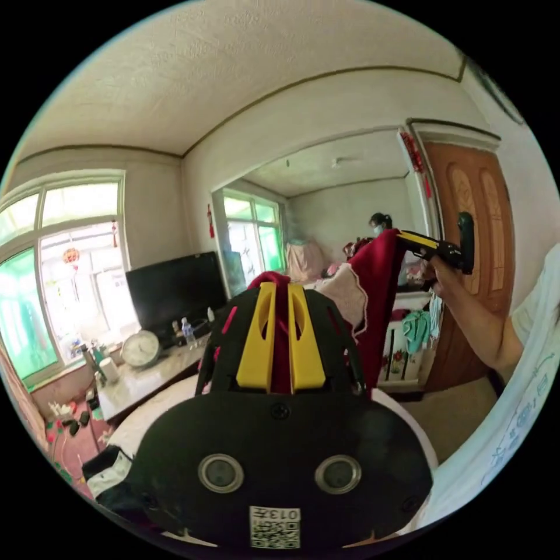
pixel (230,416) depth: 4.3 centimeters
pixel (317,402) depth: 4.8 centimeters
